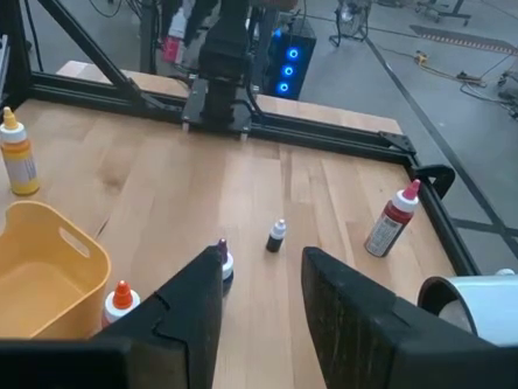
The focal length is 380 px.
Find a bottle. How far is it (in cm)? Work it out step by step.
Pixel: (15, 144)
Edges: (2, 155), (30, 147)
Size in pixels = sqrt((30 - 2)^2 + (155 - 147)^2) = 29 px
Actual size: about 3.4 cm
Depth = focal length * actual size / size in pixels = 380 * 3.4 / 29 = 44.6 cm
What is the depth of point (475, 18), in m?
4.451
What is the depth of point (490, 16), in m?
4.341
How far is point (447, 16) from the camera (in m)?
4.592
